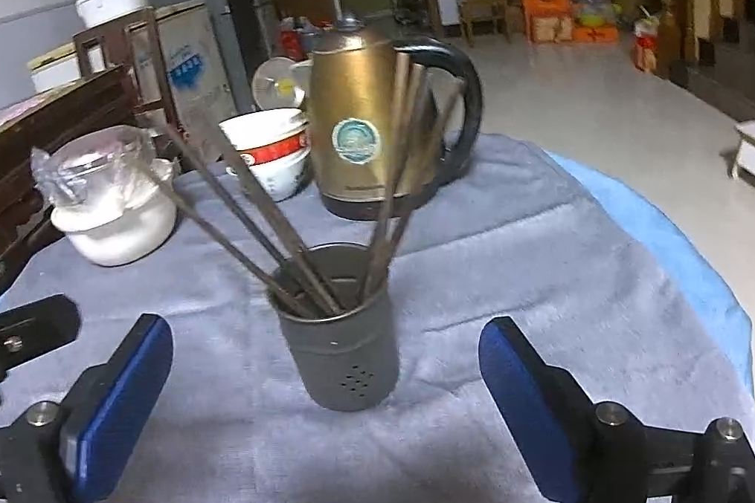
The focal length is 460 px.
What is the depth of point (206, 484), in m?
0.266
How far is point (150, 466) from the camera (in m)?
0.283
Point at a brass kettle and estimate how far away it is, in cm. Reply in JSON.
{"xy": [352, 56], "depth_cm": 47.4}
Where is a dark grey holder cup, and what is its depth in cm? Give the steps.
Pixel: (349, 365)
Edge pixels: (288, 347), (391, 308)
Apparent size = sqrt((391 - 288)**2 + (347 - 308)**2) = 110 px
Actual size ~ 7.1 cm
Depth = focal length * actual size / apparent size = 460 * 7.1 / 110 = 29.7 cm
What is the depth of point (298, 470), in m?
0.268
